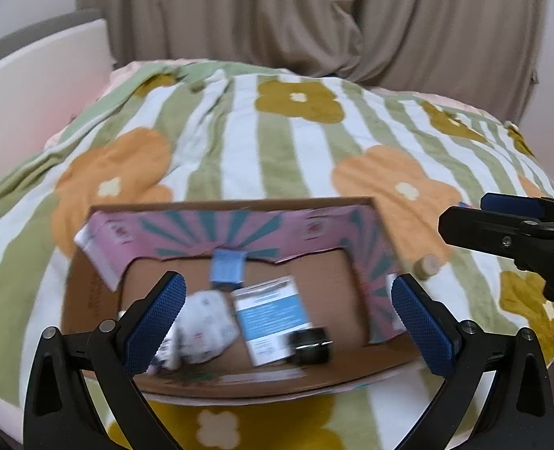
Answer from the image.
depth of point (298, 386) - 14cm
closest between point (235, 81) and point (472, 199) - point (472, 199)
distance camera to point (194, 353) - 19cm
